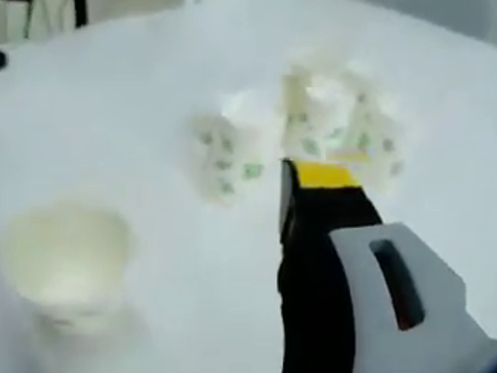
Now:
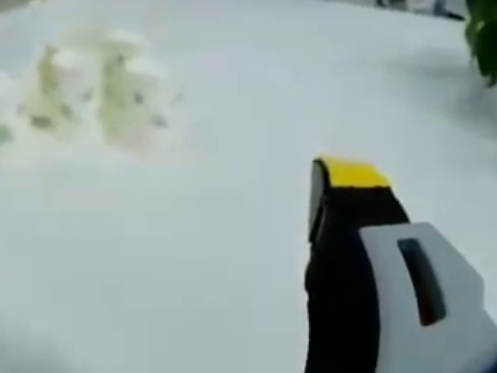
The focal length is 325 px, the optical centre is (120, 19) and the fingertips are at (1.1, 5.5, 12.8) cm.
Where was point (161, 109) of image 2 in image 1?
[404, 158]
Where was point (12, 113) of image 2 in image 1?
[269, 149]
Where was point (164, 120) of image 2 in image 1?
[400, 169]
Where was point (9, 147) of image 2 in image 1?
[254, 184]
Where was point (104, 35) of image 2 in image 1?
[343, 65]
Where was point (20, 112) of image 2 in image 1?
[277, 147]
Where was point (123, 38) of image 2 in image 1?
[358, 70]
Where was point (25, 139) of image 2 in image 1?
[267, 176]
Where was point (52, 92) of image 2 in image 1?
[299, 124]
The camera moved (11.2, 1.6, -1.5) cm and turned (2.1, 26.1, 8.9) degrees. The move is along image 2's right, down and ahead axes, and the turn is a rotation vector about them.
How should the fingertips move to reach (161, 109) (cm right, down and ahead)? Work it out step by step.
Same point in image 1: (404, 158)
Lens distortion: too large to triangulate
Depth ≈ 27.3 cm
Right of the camera ≈ 3.6 cm
Down from the camera ≈ 7.8 cm
Offset = (right, down, depth) − fingertips = (3.6, 7.8, 27.3) − (1.1, 5.5, 12.8) = (2.5, 2.3, 14.5) cm
Is that point where the fingertips would close? no
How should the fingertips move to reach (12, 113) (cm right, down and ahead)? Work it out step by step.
Same point in image 1: (269, 149)
Lens distortion: too large to triangulate
Depth ≈ 25.1 cm
Right of the camera ≈ -8.9 cm
Down from the camera ≈ 7.9 cm
Offset = (right, down, depth) − fingertips = (-8.9, 7.9, 25.1) − (1.1, 5.5, 12.8) = (-10.0, 2.4, 12.3) cm
Is that point where the fingertips would close? no
